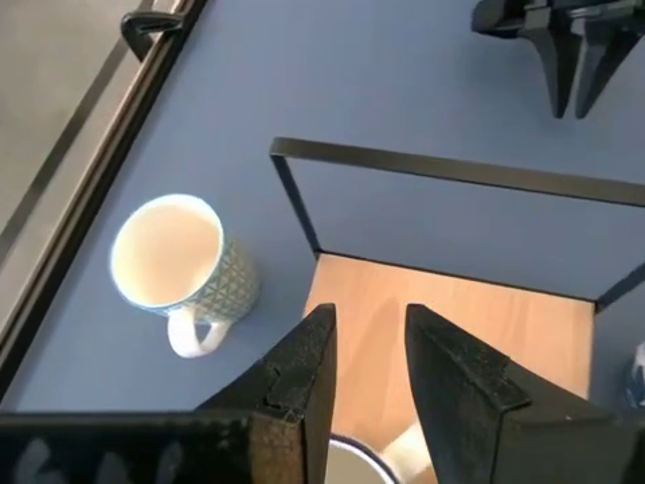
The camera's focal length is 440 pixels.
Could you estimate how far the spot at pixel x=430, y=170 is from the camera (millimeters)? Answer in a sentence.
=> From the lens, the spot at pixel x=430, y=170 is about 198 millimeters away.
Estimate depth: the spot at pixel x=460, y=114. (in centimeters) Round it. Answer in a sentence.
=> The camera sees the spot at pixel x=460, y=114 at a depth of 41 centimeters.
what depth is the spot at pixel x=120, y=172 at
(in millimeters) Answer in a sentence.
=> From the viewpoint of this photo, the spot at pixel x=120, y=172 is 464 millimeters away.
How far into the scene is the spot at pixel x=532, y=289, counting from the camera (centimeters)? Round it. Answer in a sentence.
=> The spot at pixel x=532, y=289 is at a depth of 30 centimeters.
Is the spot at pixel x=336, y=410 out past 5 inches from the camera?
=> yes
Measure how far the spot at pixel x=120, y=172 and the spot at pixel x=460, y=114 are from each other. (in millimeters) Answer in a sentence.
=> The direct distance between the spot at pixel x=120, y=172 and the spot at pixel x=460, y=114 works out to 353 millimeters.
